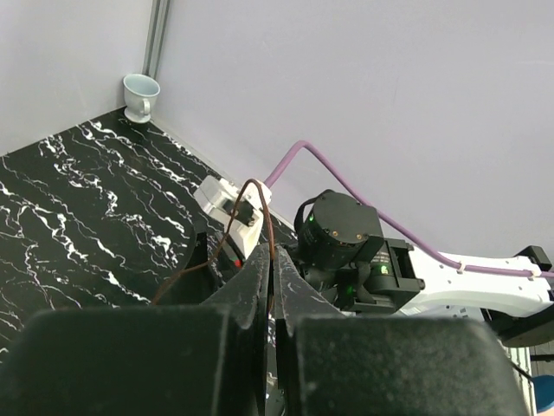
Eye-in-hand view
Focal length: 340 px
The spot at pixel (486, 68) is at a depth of 0.567 metres.
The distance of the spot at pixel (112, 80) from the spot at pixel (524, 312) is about 0.908 metres.
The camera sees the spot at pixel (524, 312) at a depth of 0.406 metres.
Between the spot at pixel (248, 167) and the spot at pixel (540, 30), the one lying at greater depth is the spot at pixel (248, 167).
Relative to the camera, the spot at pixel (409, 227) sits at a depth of 0.795 metres.
